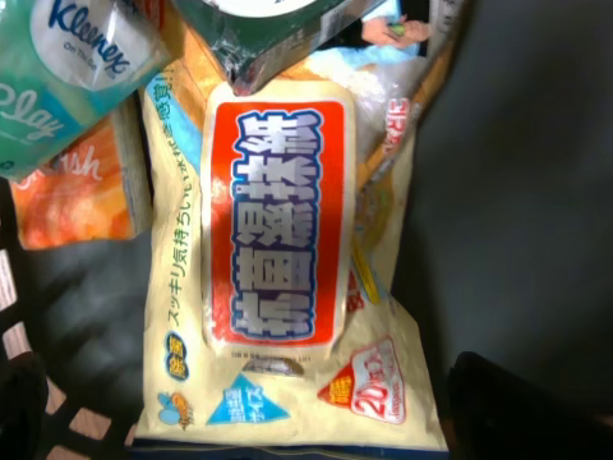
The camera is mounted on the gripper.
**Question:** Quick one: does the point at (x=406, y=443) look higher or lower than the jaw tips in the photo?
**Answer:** Lower

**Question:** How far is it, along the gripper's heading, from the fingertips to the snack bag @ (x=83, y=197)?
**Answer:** 3.1 in

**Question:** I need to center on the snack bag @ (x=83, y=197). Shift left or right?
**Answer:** Left

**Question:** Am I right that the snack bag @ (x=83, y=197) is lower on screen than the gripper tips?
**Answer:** No

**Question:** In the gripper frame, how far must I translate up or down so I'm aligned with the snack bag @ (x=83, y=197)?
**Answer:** 0.5 in up

